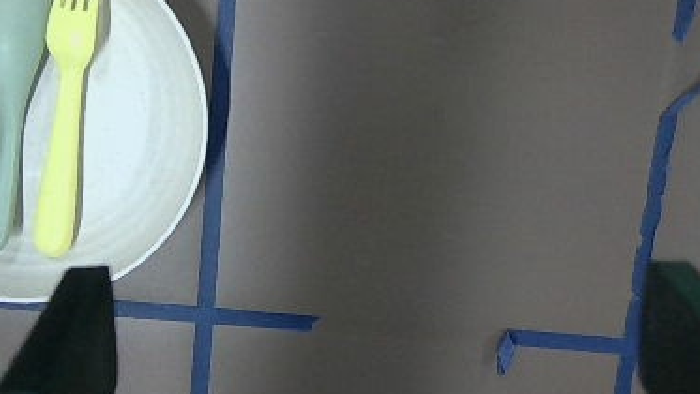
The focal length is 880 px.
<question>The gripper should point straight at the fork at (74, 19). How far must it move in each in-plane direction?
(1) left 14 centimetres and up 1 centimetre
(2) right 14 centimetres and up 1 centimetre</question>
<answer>1</answer>
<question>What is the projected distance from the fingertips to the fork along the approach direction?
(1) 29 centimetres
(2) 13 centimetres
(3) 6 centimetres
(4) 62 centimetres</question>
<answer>1</answer>
